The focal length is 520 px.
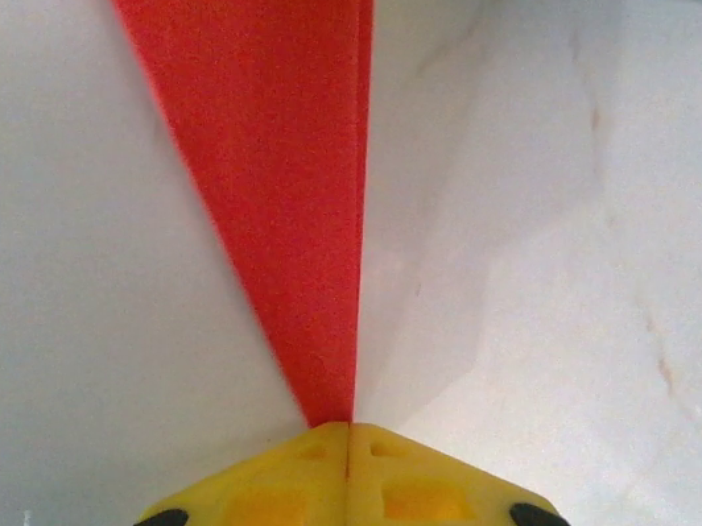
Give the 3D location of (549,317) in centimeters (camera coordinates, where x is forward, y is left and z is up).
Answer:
(11.5, -4.4, -1.2)

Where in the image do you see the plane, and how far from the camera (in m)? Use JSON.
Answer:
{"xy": [275, 141], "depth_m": 0.075}

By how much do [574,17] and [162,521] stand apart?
0.353 ft

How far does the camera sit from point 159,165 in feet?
0.233

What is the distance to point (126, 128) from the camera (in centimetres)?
6.8

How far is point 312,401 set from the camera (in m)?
0.089

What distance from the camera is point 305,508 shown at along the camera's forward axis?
70mm

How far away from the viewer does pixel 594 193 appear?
112 millimetres

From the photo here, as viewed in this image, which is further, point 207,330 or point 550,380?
point 550,380

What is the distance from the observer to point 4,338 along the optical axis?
67 mm

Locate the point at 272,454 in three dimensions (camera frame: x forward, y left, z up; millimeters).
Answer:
(78, 12, -29)

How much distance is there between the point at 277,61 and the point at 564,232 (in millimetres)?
71

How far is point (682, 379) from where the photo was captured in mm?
148

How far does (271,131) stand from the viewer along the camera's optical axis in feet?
0.246

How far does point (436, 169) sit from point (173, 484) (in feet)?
0.226

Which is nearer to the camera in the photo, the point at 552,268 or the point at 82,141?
the point at 82,141

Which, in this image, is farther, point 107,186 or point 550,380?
point 550,380
